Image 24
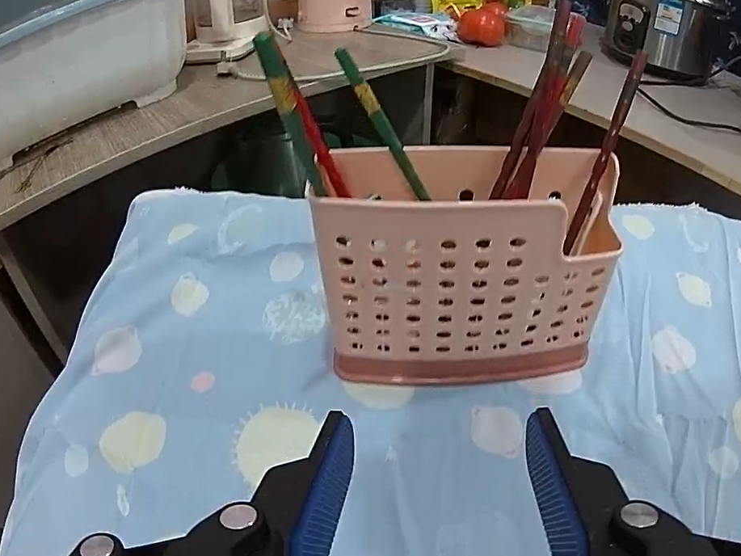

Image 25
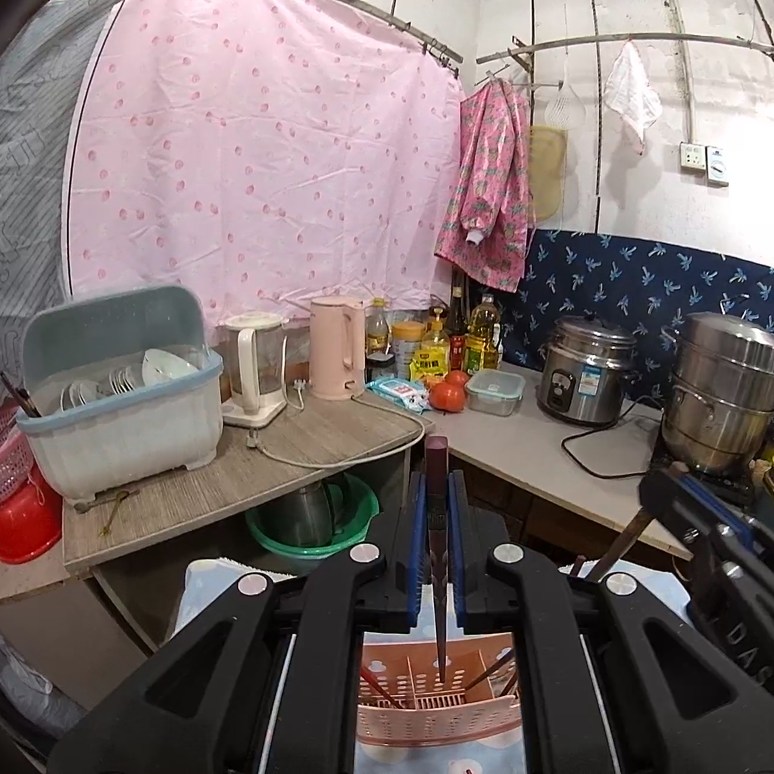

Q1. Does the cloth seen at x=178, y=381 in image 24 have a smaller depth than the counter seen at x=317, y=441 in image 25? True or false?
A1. True.

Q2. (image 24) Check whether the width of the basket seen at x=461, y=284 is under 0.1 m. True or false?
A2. False.

